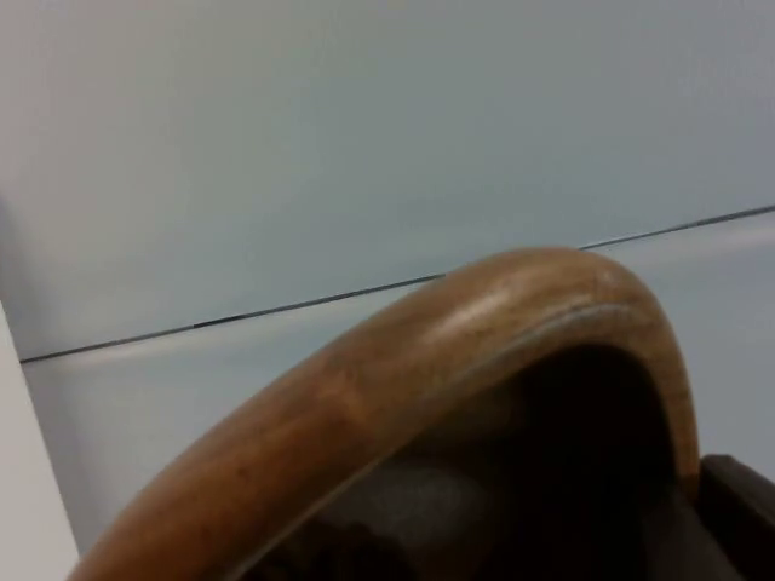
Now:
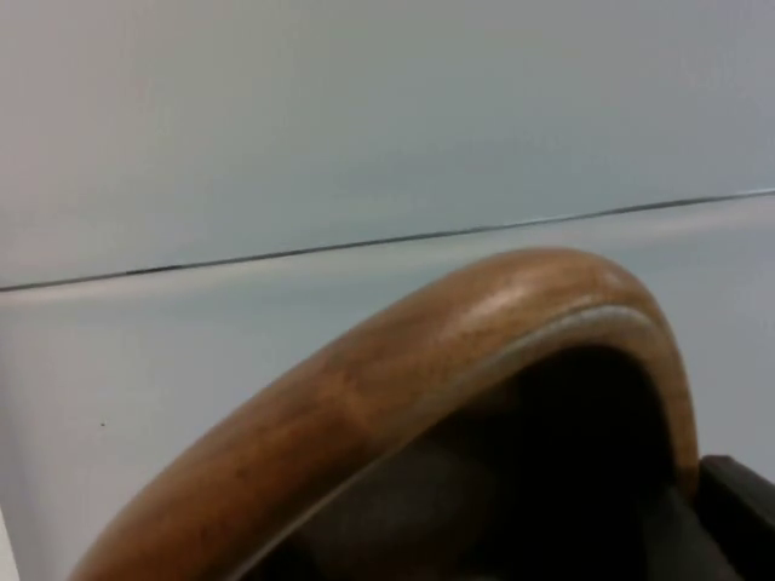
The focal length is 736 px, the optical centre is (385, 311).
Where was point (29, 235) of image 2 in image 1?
[97, 298]
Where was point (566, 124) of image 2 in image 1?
[625, 137]
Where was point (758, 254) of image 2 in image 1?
out of view
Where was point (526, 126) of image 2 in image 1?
[582, 144]
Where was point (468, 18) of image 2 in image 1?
[511, 40]
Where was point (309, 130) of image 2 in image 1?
[358, 170]
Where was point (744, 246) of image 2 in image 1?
out of view
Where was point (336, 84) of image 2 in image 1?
[381, 121]
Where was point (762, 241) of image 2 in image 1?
out of view
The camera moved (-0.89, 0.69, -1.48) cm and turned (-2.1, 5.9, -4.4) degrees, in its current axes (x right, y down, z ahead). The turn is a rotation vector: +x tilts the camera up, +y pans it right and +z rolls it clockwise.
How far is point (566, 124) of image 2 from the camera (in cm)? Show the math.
Match in image 1: (625, 137)
Lens distortion: small
Corrected for the turn = (625, 137) rotated by (2.1, -5.9, 4.4) degrees = (559, 129)
Disparity in x = 559 - 566 = -7 px, too small to triangulate
Depth ~ 47.4 cm
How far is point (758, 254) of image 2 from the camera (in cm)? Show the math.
Match in image 1: out of view, so can't triangulate
Depth ~ 47.5 cm
